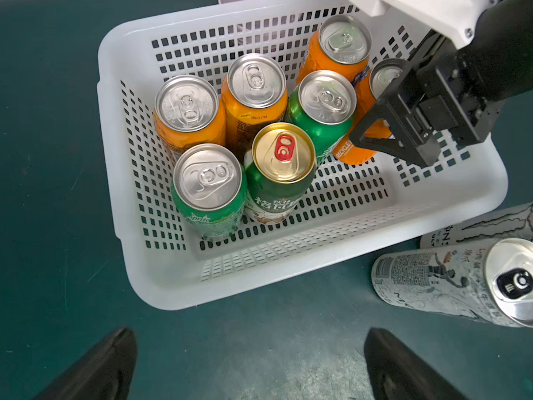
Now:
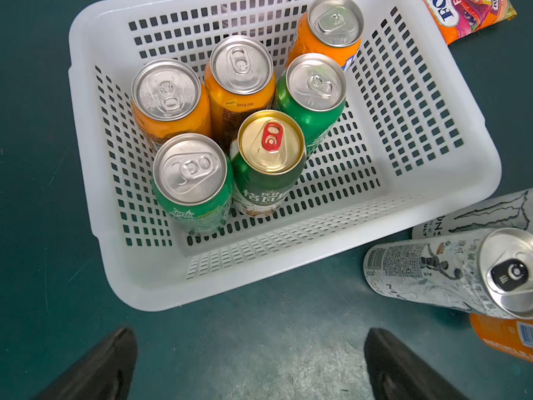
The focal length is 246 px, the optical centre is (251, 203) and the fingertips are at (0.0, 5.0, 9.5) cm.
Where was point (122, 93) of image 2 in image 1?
[143, 106]
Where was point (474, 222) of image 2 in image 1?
[481, 232]
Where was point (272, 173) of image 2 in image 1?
[284, 182]
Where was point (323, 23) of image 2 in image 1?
[333, 41]
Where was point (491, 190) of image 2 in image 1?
[498, 202]
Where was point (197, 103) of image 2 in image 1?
[215, 115]
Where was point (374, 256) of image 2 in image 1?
[382, 265]
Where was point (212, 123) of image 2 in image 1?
[227, 134]
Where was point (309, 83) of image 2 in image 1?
[320, 97]
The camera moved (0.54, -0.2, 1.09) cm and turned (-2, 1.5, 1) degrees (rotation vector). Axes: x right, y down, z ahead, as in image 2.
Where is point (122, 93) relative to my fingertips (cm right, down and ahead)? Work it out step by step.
In image 1: (143, 106)
Lens distortion: small
Corrected for the turn = (143, 106) rotated by (2, -1.5, -1) degrees = (132, 97)
Parallax in x = 132 - 122 = 10 px
Pixels from centre = 132 - 251 = -119 px
Depth = (focal length * move right - pixels from centre * move ahead) / parallax = (246 * 0.54 - (-119) * 1.09) / 10 = (132.84 - (-129.71)) / 10 = 262.55 / 10 = 26.3 cm
Right of the camera ~ -13.8 cm
Down from the camera ~ -10.9 cm
Offset = (right, down, depth) - fingertips = (-13.8, -10.9, 26.3) - (0.0, 5.0, 9.5) = (-13.8, -15.9, 16.8) cm
Between the fingers? no
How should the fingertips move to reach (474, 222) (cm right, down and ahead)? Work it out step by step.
In image 1: (481, 232)
Lens distortion: small
Corrected for the turn = (481, 232) rotated by (2, -1.5, -1) degrees = (469, 219)
Parallax in x = 469 - 474 = -5 px, too small to triangulate
Estimated depth ~ 22.6 cm
Right of the camera ~ 20.6 cm
Down from the camera ~ 1.6 cm
Offset = (right, down, depth) - fingertips = (20.6, 1.6, 22.6) - (0.0, 5.0, 9.5) = (20.6, -3.4, 13.1) cm
Between the fingers? no
